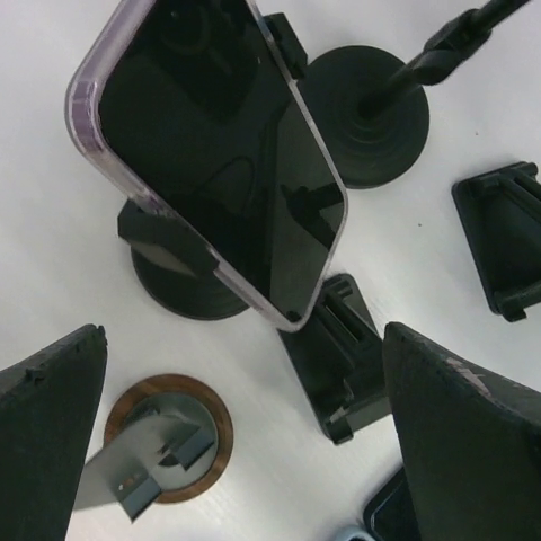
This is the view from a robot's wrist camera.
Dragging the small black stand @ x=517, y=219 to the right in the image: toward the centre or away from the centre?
away from the centre

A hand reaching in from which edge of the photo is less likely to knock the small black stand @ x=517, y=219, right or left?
left

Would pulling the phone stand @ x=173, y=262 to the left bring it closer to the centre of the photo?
no

